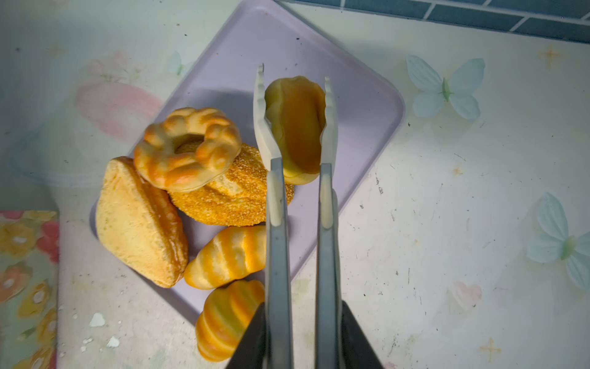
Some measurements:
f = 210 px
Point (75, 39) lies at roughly 30 cm from the camera.
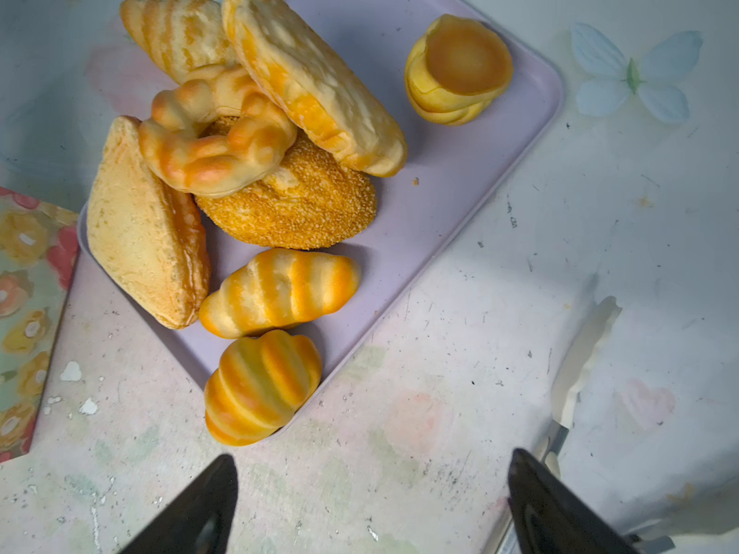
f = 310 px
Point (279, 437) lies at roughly 25 cm from the camera.
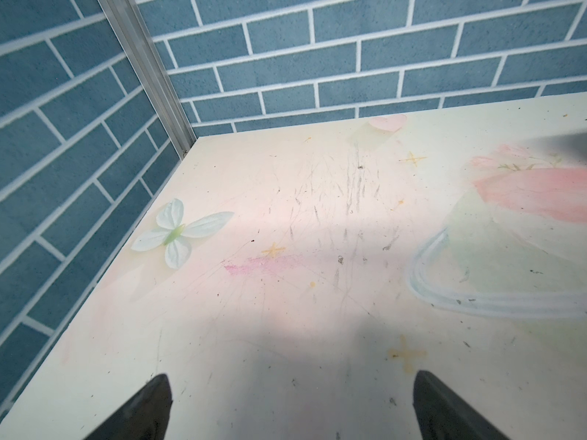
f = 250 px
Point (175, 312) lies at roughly 21 cm from the camera.
